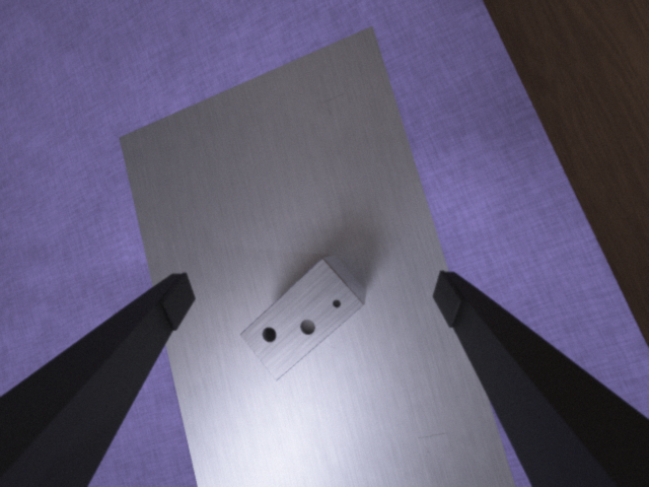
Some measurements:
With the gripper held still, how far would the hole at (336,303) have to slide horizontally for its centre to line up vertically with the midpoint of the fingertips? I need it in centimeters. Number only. 1.5
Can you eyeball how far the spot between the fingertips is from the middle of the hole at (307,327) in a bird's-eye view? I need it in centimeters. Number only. 3.0
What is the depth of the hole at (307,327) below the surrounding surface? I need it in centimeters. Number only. 0.5
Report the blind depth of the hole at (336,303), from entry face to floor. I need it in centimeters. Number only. 0.6
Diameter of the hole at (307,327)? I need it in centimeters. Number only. 0.8
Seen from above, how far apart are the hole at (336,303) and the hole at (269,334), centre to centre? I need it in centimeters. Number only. 4.1
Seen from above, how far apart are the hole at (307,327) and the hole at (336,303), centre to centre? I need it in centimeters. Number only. 2.0
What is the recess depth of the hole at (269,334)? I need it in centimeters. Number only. 1.3
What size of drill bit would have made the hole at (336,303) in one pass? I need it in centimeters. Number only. 0.4
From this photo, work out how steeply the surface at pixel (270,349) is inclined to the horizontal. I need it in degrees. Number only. 0
